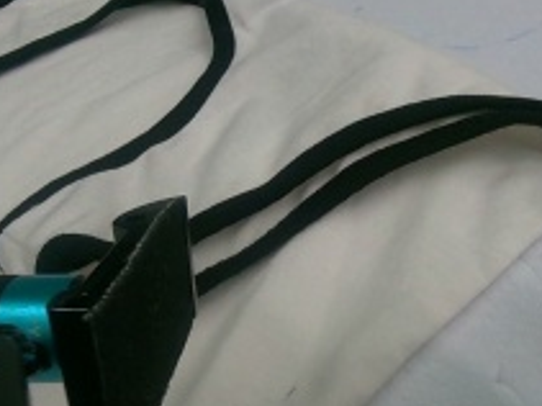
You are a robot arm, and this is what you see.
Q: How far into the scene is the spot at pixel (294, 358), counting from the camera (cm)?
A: 13.0cm or so.
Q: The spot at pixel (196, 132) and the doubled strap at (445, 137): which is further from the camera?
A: The farther one is the spot at pixel (196, 132).
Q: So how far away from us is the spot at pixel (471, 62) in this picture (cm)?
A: Around 21.0cm.
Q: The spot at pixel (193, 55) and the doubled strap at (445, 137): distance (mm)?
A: Just about 124mm.
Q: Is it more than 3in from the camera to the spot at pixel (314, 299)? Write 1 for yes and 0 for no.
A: 1
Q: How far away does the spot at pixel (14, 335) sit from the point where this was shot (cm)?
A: 7.2cm.
